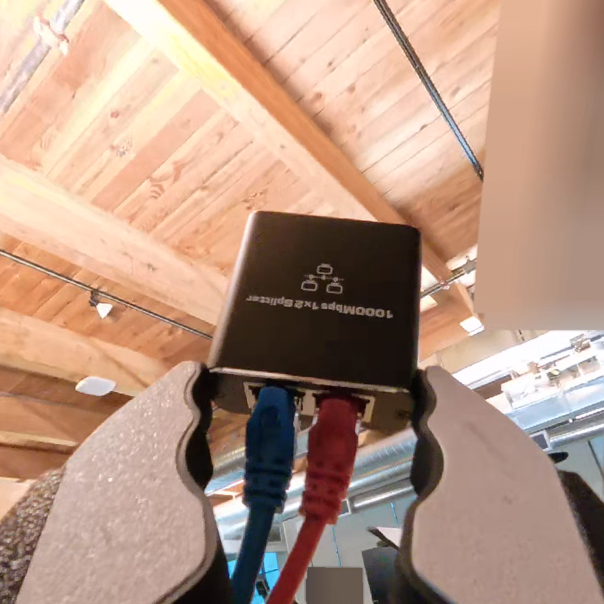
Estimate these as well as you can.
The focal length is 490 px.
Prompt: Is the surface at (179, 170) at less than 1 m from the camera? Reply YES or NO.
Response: NO

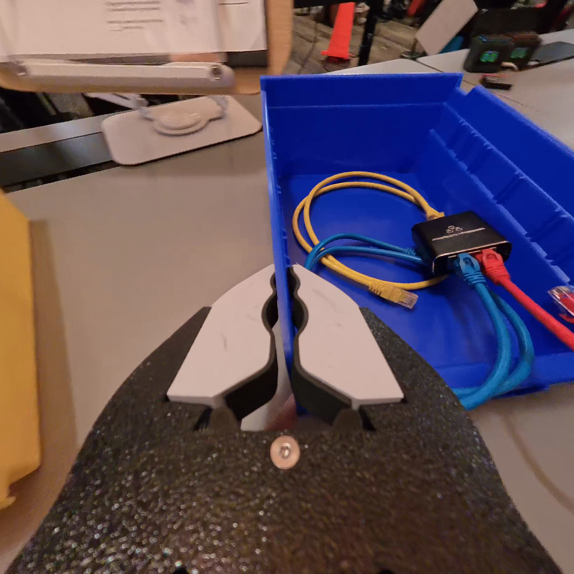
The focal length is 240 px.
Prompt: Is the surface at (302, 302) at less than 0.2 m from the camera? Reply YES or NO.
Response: YES

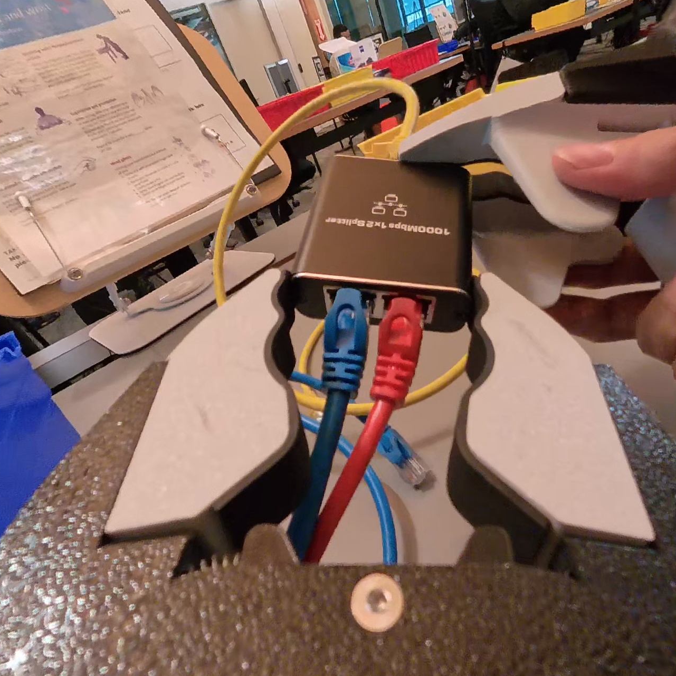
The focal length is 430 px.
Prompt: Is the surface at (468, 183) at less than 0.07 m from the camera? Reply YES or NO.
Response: NO

